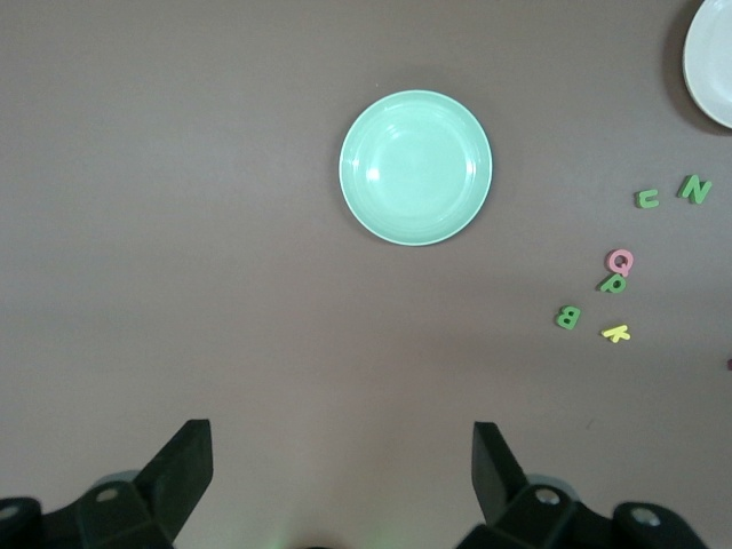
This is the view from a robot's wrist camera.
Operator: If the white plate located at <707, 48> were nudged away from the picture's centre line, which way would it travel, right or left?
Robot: right
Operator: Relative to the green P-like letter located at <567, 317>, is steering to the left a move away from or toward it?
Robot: away from
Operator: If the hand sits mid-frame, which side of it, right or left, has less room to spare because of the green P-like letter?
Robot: right
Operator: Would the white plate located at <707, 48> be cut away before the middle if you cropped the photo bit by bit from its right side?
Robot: yes
